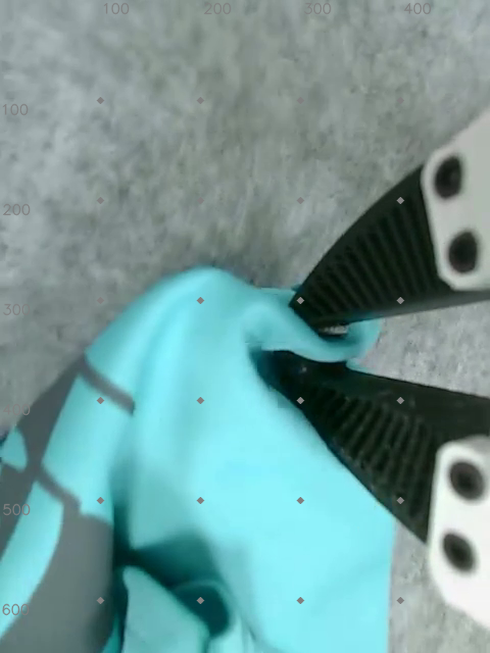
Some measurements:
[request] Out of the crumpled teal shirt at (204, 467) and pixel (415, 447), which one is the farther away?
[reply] the crumpled teal shirt at (204, 467)
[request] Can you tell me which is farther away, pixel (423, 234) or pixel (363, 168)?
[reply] pixel (363, 168)
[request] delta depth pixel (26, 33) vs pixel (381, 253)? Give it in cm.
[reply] 2.4 centimetres
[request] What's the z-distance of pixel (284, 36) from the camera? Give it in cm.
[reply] 15.2 centimetres
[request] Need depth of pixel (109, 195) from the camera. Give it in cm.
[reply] 13.0 centimetres
